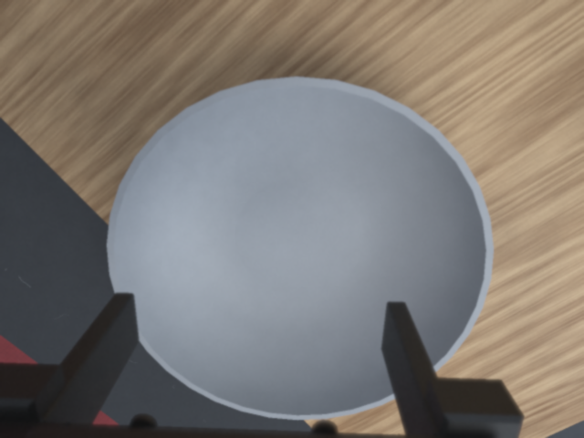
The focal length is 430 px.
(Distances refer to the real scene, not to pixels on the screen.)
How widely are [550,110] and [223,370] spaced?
0.20m

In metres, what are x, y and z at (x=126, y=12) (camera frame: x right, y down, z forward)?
(-0.072, -0.090, 0.188)

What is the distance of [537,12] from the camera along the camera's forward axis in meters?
0.18

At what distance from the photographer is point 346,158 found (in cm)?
20.2

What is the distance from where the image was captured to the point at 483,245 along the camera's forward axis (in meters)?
0.18

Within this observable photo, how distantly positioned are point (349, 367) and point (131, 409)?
0.485ft

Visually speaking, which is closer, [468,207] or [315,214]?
[468,207]

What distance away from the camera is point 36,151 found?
0.21 metres

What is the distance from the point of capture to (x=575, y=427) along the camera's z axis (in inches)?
10.56

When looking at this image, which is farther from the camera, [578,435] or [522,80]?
[578,435]

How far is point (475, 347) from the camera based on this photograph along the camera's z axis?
248mm

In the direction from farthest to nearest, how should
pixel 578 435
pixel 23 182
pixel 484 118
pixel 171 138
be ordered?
1. pixel 578 435
2. pixel 23 182
3. pixel 484 118
4. pixel 171 138

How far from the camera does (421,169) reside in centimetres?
18.8

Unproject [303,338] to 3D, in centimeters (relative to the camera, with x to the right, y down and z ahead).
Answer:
(0.6, 6.6, 23.7)

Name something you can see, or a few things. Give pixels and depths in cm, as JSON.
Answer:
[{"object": "bowl", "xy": [297, 245], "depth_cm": 22.3}]

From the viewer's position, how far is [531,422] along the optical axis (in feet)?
0.88

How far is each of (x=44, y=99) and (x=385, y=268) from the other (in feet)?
0.61

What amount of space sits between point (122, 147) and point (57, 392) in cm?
14.0
